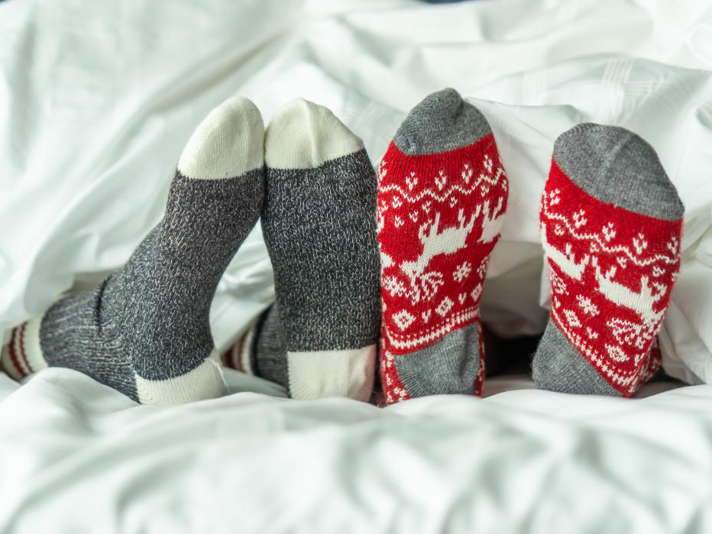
Roughly how much farther back than the surface at [344, 443] is the surface at [238, 166]? Use a full sentence. The camera's distance to the surface at [238, 166] is greater than its distance to the surface at [344, 443] by 6.9 inches.
Compute the norm of the vector from the grey wool sock @ [163, 277] to the surface at [238, 166]. Use a full sentence. Taking depth into account, the grey wool sock @ [163, 277] and the surface at [238, 166] are 4.2 inches apart.
Give me the depth of the grey wool sock @ [163, 277]. Use a full sentence. The grey wool sock @ [163, 277] appears at a camera distance of 30.8 inches.
Quick one: depth of the surface at [423, 186]? Use a full sentence. The camera sees the surface at [423, 186] at a depth of 30.5 inches.
Need depth of the surface at [381, 129] from the camera. Use a full sentence. In camera coordinates, the surface at [381, 129] has a depth of 34.8 inches.
Please determine how far apart the surface at [423, 186] and the surface at [344, 443] are. Use a full sentence. The distance from the surface at [423, 186] to the surface at [344, 443] is 9.8 inches.
